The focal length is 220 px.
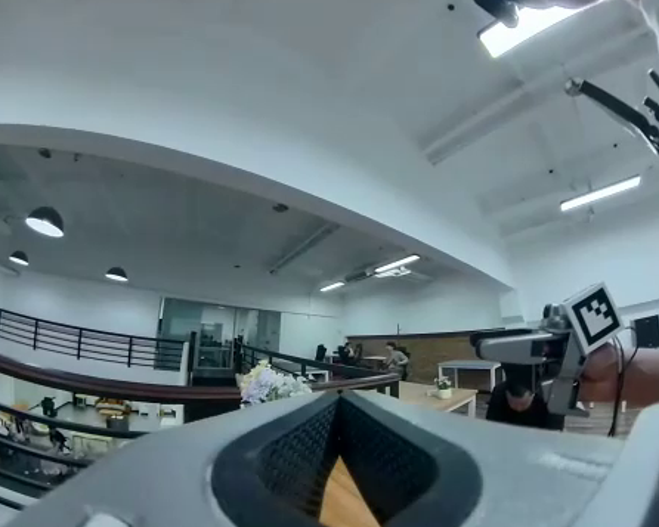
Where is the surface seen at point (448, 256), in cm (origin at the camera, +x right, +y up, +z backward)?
(131.4, 9.8, -228.4)

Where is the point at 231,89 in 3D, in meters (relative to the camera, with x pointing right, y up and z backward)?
(-0.717, 1.271, -1.348)

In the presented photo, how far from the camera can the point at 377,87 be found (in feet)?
6.64

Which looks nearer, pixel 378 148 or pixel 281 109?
pixel 281 109

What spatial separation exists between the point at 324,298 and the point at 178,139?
6201 mm

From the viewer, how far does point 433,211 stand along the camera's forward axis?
2.31 metres

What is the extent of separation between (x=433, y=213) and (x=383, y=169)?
778 mm

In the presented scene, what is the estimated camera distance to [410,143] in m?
2.49

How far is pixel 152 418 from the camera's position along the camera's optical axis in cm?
436.0

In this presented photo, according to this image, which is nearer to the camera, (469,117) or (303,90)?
(303,90)

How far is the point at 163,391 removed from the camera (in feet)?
2.57

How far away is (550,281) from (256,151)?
4983mm

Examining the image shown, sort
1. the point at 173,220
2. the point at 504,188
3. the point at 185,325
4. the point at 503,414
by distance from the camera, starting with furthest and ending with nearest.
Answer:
1. the point at 185,325
2. the point at 173,220
3. the point at 504,188
4. the point at 503,414

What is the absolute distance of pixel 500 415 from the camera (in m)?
1.07

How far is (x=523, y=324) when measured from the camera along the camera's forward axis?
331.4cm

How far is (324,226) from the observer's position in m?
4.39

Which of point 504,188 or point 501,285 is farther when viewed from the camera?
point 501,285

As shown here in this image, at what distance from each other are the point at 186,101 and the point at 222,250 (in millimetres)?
4932

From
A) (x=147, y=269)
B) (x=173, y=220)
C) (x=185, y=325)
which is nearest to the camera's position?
(x=173, y=220)

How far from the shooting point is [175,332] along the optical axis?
534.1 centimetres

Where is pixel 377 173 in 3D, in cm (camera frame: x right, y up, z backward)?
(42.5, 82.2, -193.4)

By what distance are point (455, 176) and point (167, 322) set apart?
7312 mm

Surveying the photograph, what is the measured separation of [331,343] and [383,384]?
5450 mm
